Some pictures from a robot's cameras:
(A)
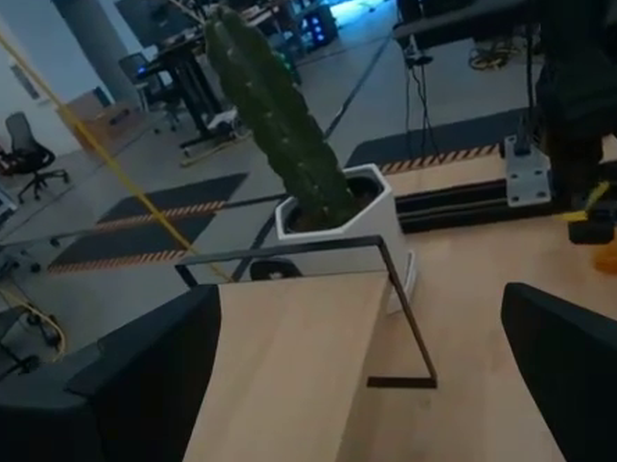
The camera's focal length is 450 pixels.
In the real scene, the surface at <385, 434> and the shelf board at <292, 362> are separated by 15.0 cm, point to point.
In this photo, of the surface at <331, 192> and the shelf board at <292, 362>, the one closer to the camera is the shelf board at <292, 362>.
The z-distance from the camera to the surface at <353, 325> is 31.0 cm.
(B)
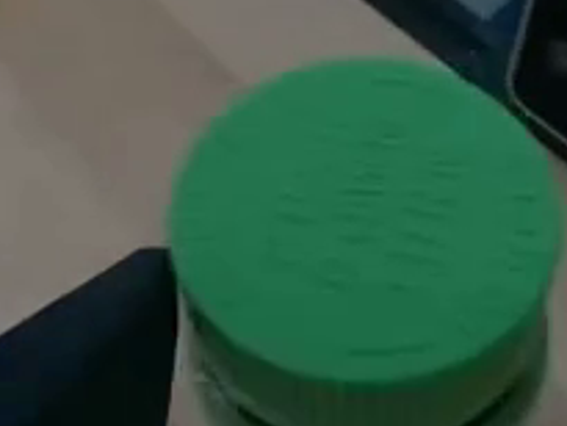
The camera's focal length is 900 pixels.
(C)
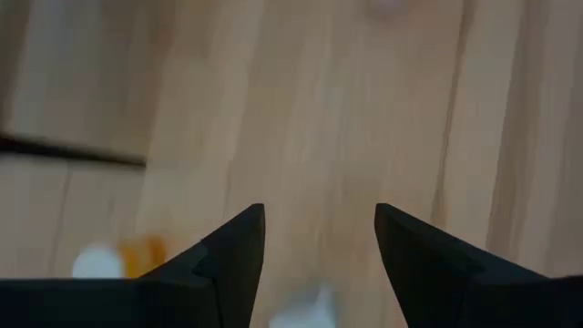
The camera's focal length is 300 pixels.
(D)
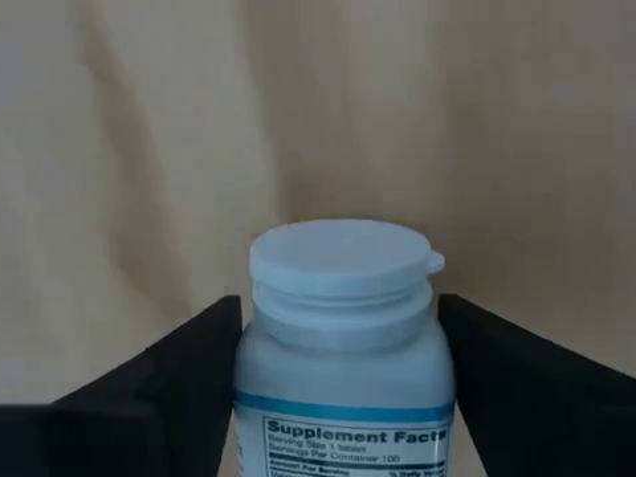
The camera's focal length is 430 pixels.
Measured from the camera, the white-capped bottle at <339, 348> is 8.0 cm away.
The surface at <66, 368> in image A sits 6.7 cm from the camera.
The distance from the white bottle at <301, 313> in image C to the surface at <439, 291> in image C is 22.3 cm.
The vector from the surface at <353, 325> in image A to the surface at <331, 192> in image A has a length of 18.1 cm.
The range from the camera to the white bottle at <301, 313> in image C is 26.3 cm.
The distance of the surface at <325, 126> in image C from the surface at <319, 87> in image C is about 3.7 cm.
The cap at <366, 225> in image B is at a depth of 9.0 cm.
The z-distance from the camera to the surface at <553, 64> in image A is 45.4 cm.
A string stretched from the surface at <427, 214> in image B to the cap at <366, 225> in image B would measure 0.6 cm.
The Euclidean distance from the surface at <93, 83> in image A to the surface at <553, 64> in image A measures 583.8 cm.
